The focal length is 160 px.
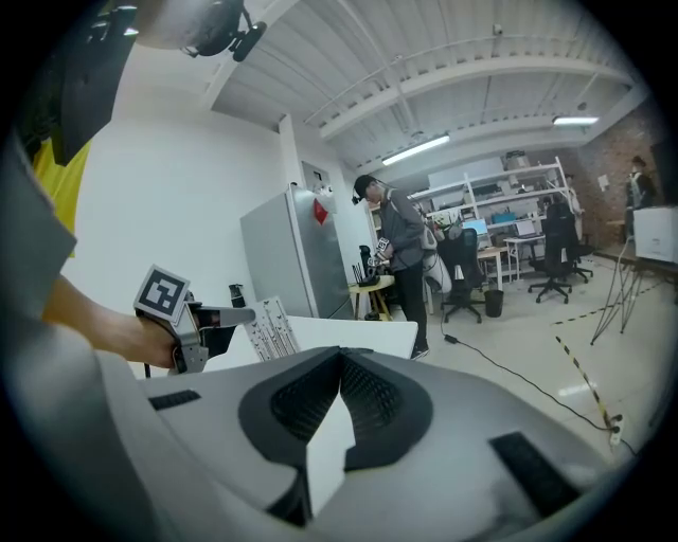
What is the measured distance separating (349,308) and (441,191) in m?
2.906

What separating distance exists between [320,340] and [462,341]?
5.041 feet

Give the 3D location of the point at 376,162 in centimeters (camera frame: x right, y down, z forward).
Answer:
(84.5, -238.4, 316.9)

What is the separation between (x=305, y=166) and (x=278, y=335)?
189.7 centimetres

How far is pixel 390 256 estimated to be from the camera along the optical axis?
124.8cm

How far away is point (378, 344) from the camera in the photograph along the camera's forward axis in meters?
0.459

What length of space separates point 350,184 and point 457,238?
230.7 centimetres

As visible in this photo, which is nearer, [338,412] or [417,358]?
[338,412]

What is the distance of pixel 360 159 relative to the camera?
304.8 cm

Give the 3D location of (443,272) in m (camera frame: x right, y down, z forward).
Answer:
(0.919, 0.034, 1.269)

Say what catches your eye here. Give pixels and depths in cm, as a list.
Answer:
- printed white strip (271, 328): 28.5 cm

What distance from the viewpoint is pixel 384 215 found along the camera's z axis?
128.6cm

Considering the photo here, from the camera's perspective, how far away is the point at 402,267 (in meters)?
1.209

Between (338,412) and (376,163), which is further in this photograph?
(376,163)

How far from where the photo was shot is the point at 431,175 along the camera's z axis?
10.976 ft

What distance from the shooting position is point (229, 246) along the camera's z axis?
1.130 meters

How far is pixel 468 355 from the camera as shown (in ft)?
3.573

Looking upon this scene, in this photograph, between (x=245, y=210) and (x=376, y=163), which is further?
(x=376, y=163)
